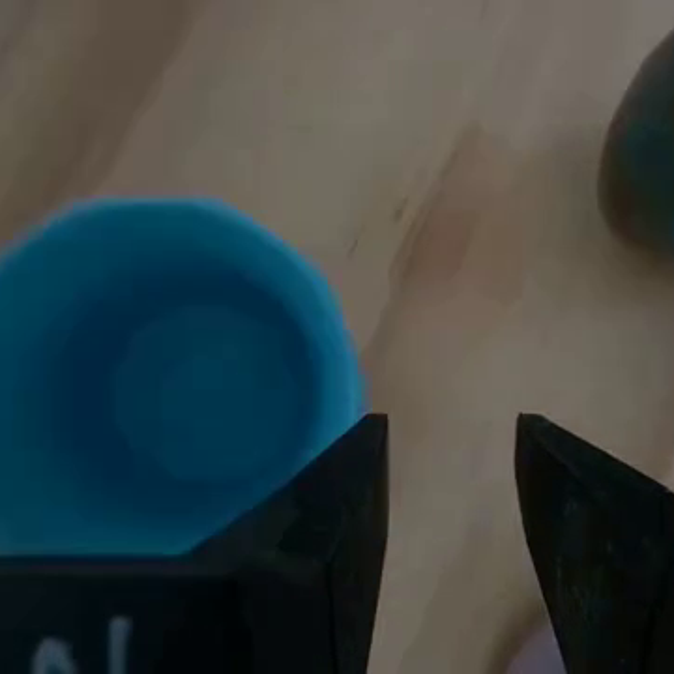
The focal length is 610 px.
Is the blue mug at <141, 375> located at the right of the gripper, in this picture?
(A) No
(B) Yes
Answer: (A)
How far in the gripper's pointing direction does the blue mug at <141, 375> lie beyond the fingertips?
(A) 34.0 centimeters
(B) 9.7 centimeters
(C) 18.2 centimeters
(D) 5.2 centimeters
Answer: (B)
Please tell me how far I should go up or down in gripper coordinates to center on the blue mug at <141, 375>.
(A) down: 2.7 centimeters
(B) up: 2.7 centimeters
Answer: (A)
